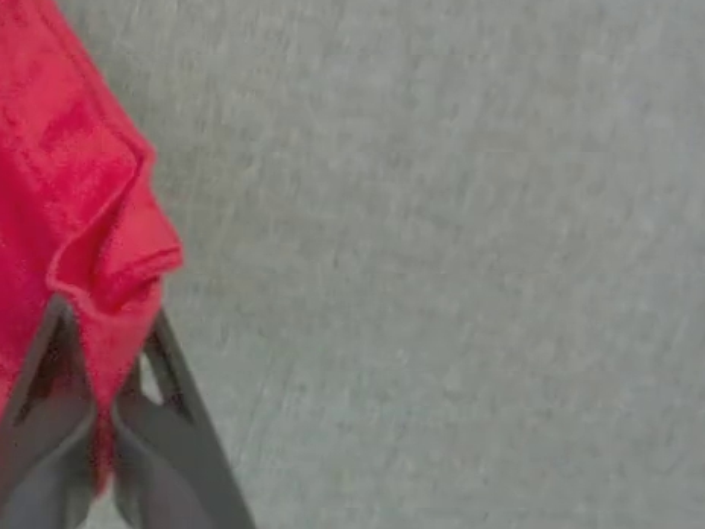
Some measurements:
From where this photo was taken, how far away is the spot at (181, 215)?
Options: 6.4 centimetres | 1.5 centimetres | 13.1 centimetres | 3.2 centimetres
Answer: 13.1 centimetres
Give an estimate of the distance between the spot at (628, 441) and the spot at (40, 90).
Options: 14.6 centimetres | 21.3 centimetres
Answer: 14.6 centimetres
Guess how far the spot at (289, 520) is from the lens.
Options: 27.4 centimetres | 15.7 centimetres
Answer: 15.7 centimetres
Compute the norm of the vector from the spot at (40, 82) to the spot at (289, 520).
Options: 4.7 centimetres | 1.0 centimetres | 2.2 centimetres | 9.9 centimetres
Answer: 9.9 centimetres
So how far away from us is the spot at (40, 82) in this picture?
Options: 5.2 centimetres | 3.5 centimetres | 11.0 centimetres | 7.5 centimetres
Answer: 11.0 centimetres
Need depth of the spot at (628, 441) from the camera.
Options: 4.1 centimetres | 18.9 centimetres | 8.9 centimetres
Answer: 18.9 centimetres
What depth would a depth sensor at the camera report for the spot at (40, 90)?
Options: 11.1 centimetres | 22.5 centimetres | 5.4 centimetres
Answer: 11.1 centimetres
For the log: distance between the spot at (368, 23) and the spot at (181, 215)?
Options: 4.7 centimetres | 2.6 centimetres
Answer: 4.7 centimetres
